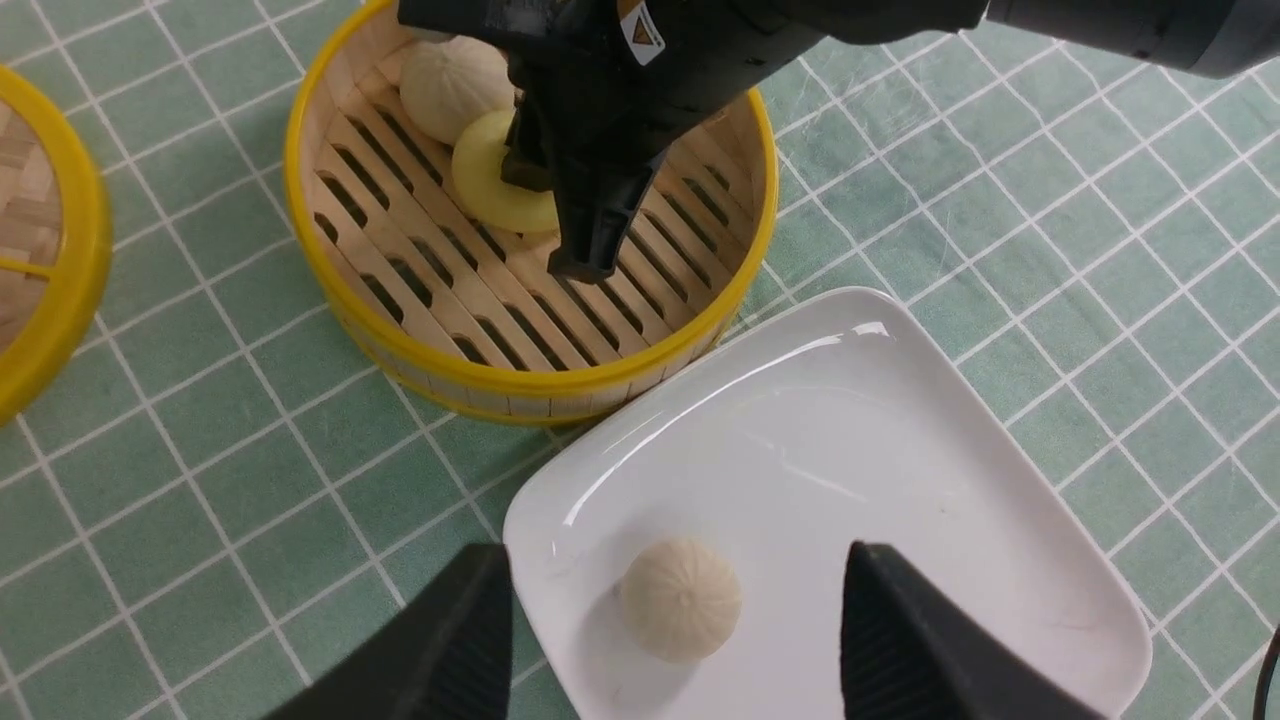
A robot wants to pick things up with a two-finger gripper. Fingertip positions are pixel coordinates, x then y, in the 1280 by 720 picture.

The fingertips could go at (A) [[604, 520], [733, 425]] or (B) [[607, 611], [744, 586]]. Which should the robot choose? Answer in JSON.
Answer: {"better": "B", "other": "misses"}

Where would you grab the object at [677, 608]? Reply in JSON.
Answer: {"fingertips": [[639, 528], [713, 678]]}

